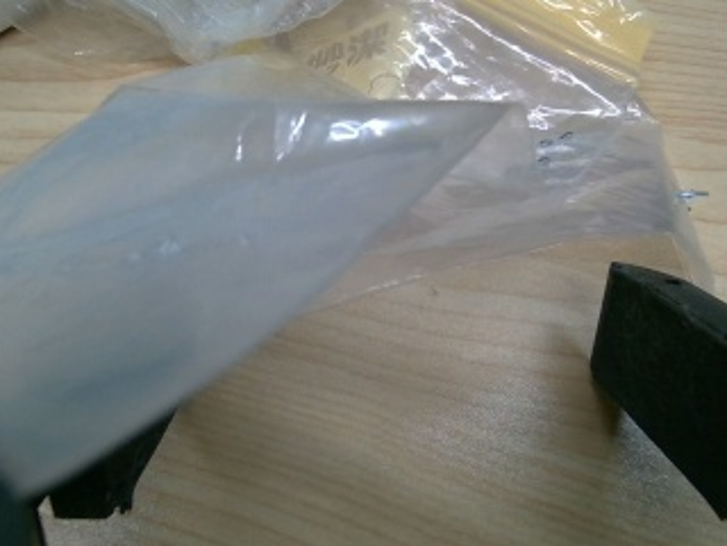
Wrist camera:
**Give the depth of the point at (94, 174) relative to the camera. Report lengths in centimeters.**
9.3 centimeters.

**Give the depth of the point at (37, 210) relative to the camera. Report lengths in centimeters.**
8.9 centimeters.

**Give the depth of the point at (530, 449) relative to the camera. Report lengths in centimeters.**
9.3 centimeters.

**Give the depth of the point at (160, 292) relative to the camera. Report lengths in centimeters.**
8.1 centimeters.

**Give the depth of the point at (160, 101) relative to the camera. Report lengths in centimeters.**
10.5 centimeters.

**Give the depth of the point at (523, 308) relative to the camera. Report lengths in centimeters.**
10.7 centimeters.

